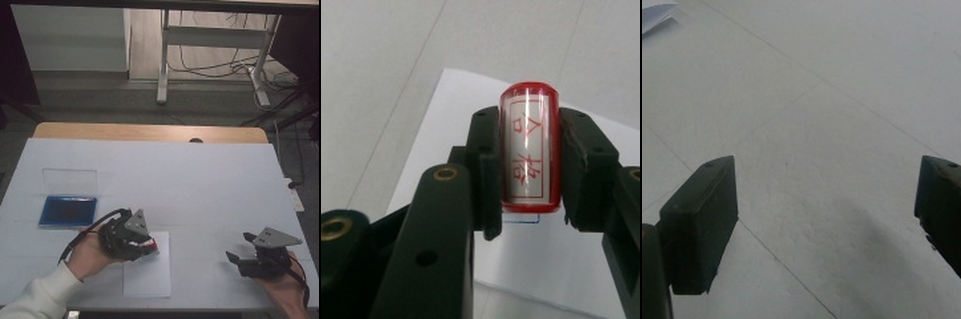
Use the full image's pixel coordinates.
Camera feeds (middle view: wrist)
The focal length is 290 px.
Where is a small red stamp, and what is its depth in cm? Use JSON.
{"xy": [528, 152], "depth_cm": 10.2}
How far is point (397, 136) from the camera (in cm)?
17.5
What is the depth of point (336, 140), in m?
0.17
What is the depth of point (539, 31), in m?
0.20
